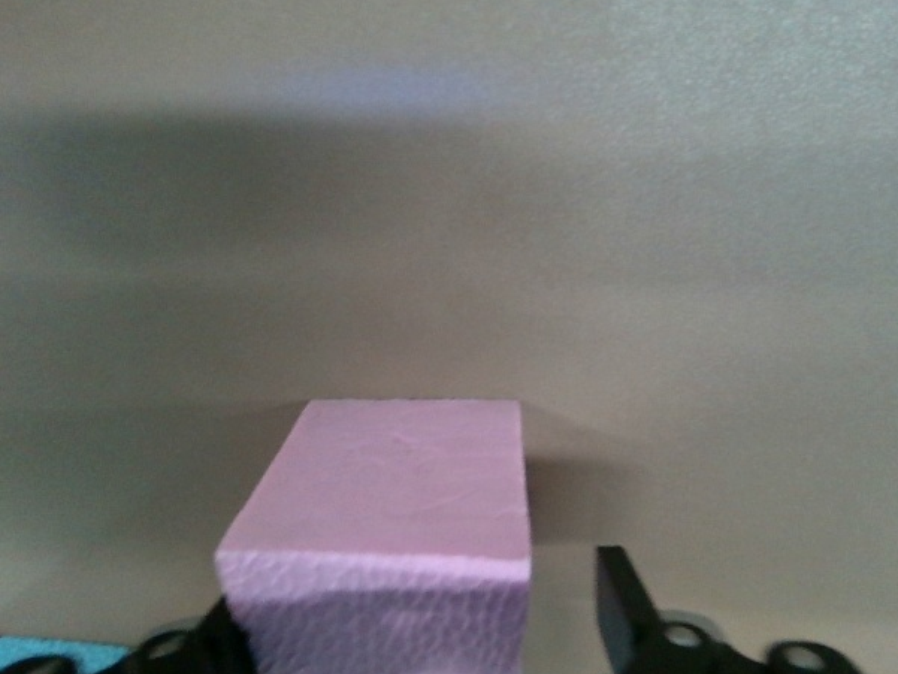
Tell me how the hand must move, in its own frame, to be at the pink cube at (396, 511). 0.3 inches to the left, 1.2 inches up, 1.6 inches back.
